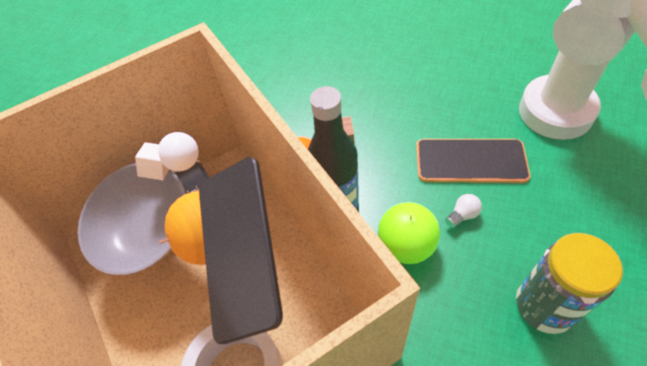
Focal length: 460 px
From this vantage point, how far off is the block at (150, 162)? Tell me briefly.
52 cm.
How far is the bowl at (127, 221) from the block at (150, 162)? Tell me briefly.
approx 10 cm
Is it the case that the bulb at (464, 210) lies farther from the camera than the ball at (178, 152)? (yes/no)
yes
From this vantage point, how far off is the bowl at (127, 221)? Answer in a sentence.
It's about 58 cm away.
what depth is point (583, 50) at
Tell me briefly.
Around 57 cm.
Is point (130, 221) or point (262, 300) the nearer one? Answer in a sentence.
Point (262, 300) is nearer.
